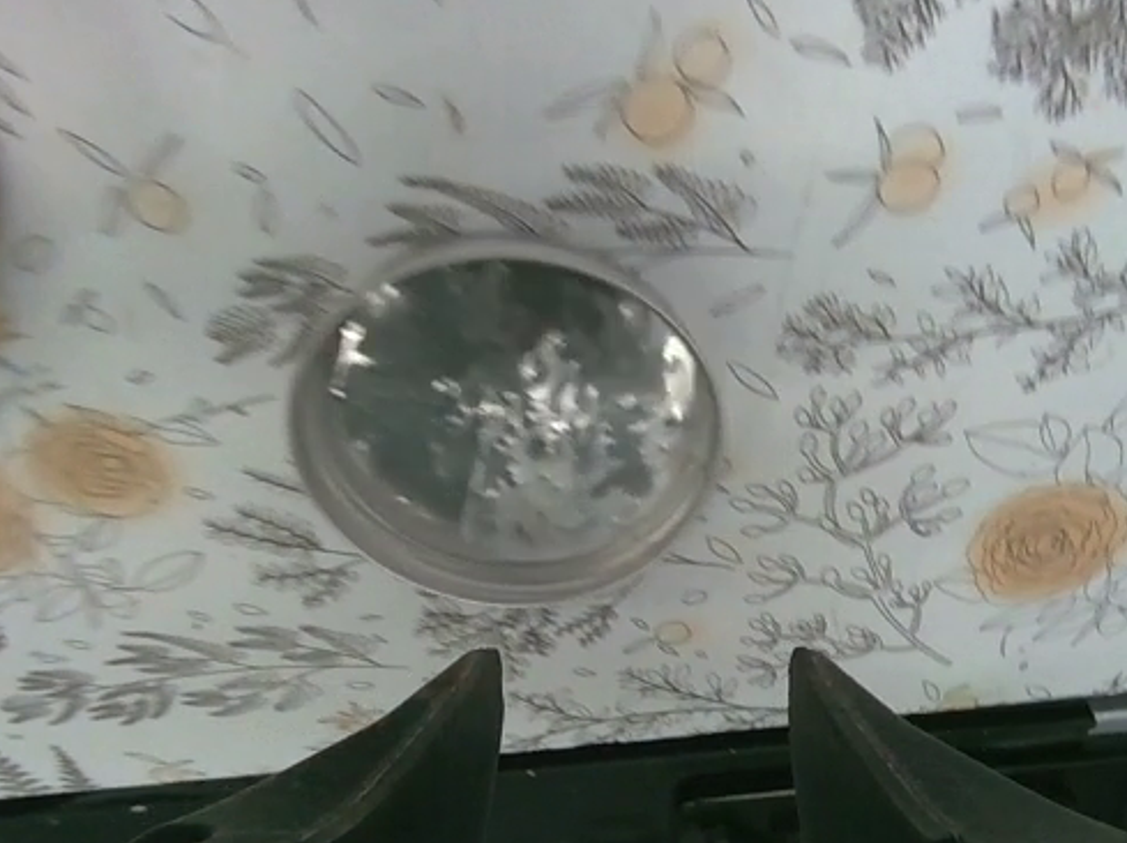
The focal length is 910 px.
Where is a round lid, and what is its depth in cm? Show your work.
Pixel: (505, 415)
Opposite edges: (356, 300), (662, 548)
Apparent size = sqrt((662 - 356)**2 + (548 - 300)**2) = 394 px
True size ~ 8.8 cm
Depth = focal length * true size / apparent size = 910 * 8.8 / 394 = 20.3 cm
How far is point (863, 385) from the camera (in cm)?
19.2
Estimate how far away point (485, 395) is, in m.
0.186
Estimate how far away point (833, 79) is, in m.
0.151
